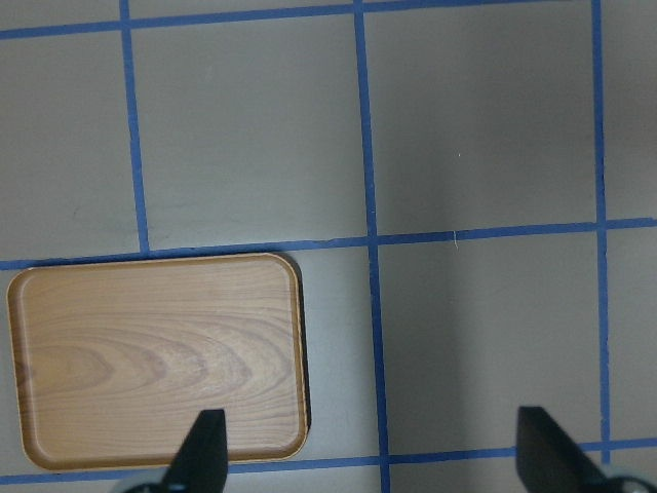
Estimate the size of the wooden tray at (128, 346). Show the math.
True size ≈ 31.1 cm
Edges: (16, 372), (303, 354)
Size in the image = √((303 - 16)² + (372 - 354)²) = 288 px
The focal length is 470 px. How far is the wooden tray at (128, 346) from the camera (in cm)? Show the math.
Depth = focal length · true size / size in the image = 470 · 31.1 / 288 = 50.8 cm
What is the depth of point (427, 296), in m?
0.508
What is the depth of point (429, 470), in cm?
52.0
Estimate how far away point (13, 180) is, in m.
0.503
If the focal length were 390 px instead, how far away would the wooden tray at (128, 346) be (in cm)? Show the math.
Depth = focal length · true size / size in the image = 390 · 31.1 / 288 = 42.1 cm
